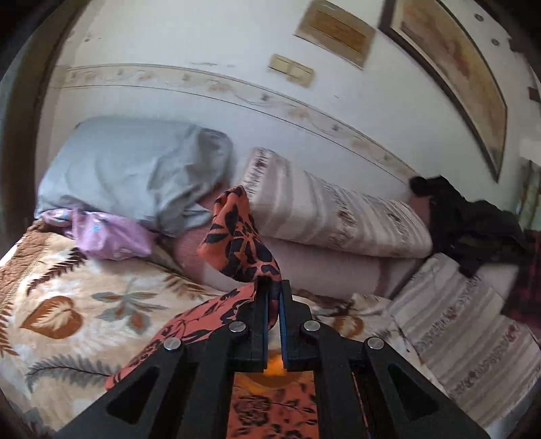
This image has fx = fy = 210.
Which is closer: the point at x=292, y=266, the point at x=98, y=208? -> The point at x=98, y=208
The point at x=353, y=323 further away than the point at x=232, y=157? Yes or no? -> No
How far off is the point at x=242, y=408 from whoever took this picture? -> Roughly 9.9 inches
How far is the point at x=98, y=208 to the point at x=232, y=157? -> Roughly 18.7 inches
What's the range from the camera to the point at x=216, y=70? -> Roughly 21.5 inches
